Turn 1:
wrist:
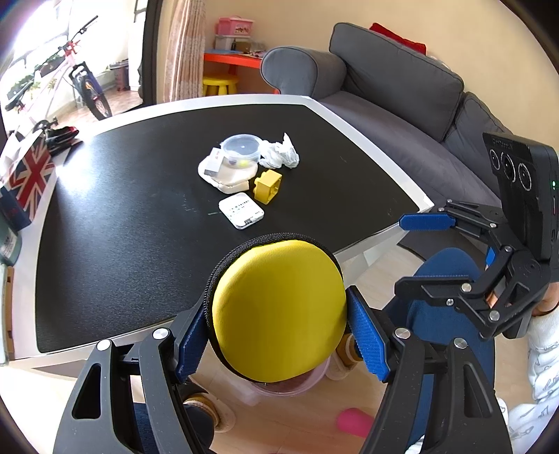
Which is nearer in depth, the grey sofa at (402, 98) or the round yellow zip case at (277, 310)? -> the round yellow zip case
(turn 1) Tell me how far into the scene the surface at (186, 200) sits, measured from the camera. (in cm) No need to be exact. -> roughly 25 cm
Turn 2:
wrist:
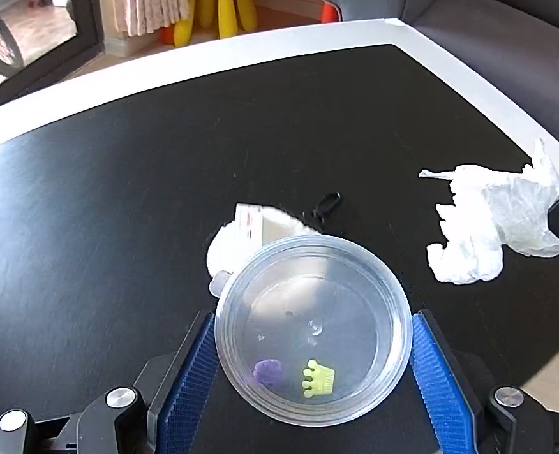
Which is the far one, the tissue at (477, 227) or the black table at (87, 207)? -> the black table
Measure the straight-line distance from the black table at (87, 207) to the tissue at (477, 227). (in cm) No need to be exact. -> roughly 30 cm
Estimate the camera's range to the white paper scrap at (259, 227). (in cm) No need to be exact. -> roughly 27 cm
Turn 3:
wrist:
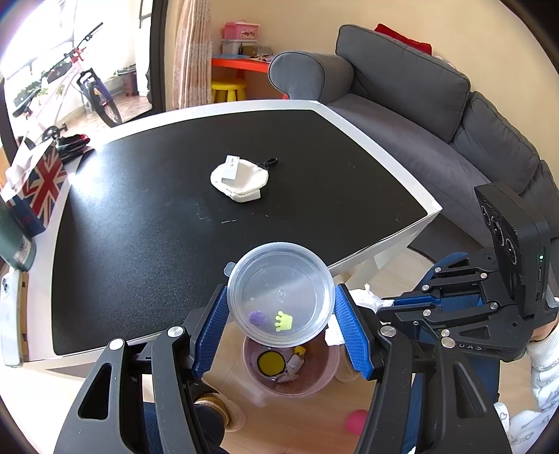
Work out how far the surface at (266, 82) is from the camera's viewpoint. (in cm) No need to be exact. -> roughly 136 cm
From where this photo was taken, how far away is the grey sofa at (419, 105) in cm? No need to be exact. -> roughly 80 cm
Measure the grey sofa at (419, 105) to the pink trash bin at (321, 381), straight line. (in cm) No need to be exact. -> roughly 126 cm
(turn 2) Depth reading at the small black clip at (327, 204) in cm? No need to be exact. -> roughly 32 cm
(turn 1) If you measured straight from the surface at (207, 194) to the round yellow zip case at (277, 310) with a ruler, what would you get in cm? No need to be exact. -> roughly 22 cm
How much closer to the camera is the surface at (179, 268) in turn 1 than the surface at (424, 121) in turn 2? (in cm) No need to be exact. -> 20 cm
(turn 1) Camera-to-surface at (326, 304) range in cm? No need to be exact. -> roughly 10 cm
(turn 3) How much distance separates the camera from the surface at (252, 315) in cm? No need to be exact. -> roughly 11 cm
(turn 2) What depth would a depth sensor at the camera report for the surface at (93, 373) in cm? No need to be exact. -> roughly 22 cm
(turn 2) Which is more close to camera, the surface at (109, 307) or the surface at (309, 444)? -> the surface at (309, 444)
